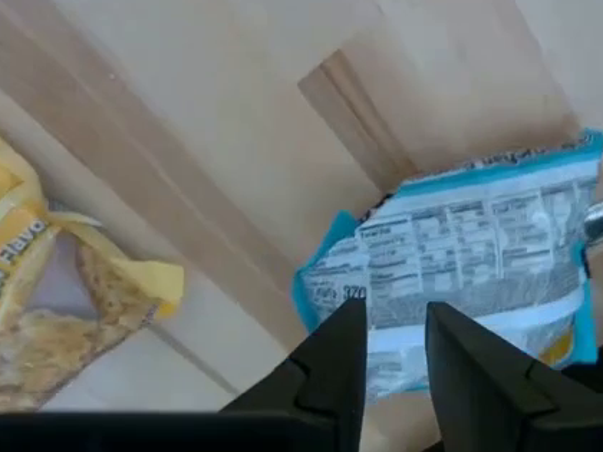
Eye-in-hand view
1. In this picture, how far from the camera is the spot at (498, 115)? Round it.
0.19 metres
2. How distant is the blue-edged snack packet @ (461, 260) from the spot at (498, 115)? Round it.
0.07 metres
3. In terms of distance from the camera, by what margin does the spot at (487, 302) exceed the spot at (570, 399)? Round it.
0.12 metres
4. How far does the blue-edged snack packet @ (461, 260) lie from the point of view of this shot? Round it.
0.18 metres
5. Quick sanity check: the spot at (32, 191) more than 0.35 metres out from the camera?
Nope
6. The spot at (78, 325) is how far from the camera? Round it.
0.19 metres
